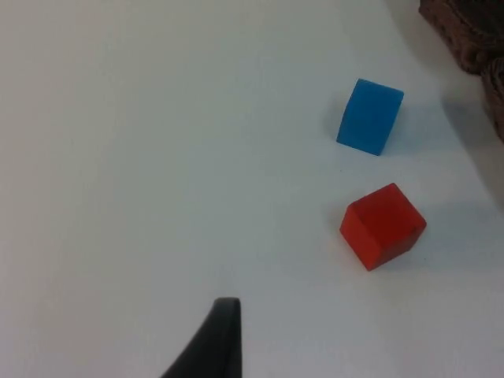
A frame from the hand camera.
The blue cube near (370, 116) is roughly 5 cm across.
The red cube near (383, 225) is roughly 7 cm across.
Weighing the red cube near (383, 225) against the blue cube near (370, 116) for camera distance, the nearer is the red cube.
